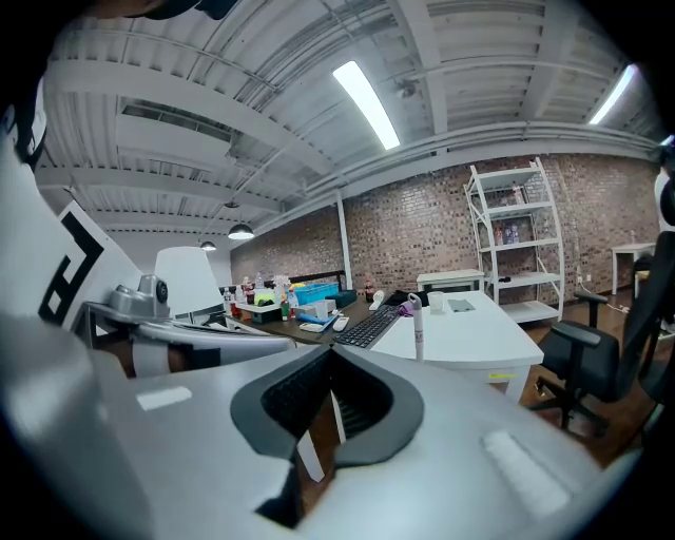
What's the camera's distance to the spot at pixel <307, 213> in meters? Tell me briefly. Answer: That's 3.40 m.
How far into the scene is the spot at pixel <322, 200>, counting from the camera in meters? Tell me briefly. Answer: 3.15 m from the camera.
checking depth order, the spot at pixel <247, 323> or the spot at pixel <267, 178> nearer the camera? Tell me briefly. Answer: the spot at pixel <247, 323>
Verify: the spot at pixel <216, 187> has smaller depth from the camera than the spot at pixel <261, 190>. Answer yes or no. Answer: yes
